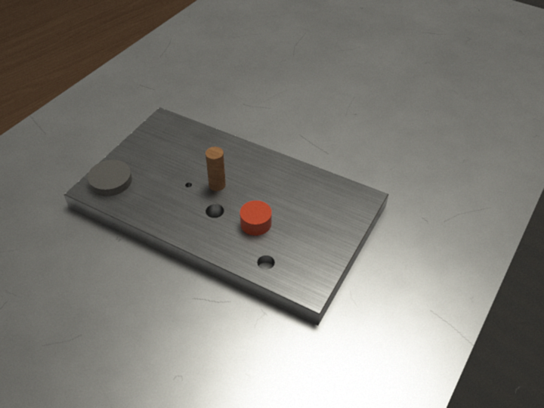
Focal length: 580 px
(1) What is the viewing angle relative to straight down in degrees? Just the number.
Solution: 42
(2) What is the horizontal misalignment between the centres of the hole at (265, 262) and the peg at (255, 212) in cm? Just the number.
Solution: 3.1
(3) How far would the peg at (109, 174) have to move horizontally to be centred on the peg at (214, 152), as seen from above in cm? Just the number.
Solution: 7.1
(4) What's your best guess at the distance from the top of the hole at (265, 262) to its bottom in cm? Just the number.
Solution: 0.7
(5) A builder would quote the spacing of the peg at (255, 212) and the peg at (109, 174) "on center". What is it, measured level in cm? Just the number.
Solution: 10.4
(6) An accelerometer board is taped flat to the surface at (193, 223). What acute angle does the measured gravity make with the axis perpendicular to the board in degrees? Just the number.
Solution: 0
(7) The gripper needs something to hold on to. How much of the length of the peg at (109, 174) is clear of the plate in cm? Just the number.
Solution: 0.6
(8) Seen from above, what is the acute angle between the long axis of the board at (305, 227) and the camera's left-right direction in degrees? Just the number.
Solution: 29
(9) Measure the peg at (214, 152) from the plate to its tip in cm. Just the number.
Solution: 2.9
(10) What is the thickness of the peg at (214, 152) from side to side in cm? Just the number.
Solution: 1.1
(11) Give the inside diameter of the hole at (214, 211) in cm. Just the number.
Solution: 1.2
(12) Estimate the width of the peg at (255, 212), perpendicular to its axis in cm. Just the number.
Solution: 2.0
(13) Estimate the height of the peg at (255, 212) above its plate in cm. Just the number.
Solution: 1.1
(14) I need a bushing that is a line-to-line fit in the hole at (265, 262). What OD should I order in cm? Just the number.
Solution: 1.1
